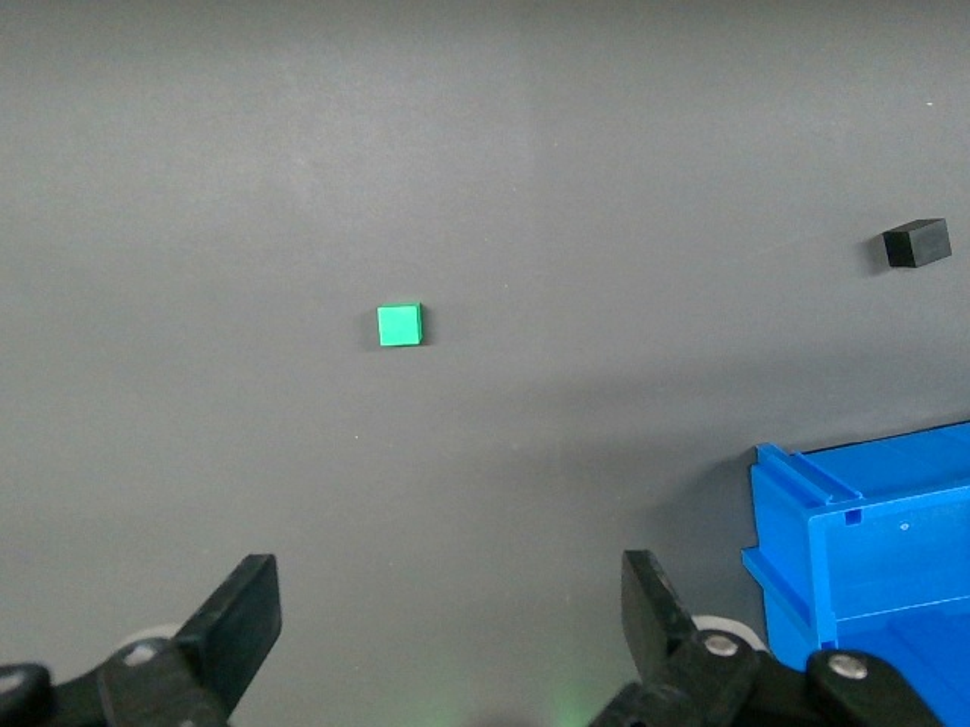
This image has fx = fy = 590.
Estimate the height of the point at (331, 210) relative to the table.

roughly 0.0 cm

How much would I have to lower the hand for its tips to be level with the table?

roughly 42.2 cm

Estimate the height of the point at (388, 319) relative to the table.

roughly 1.8 cm

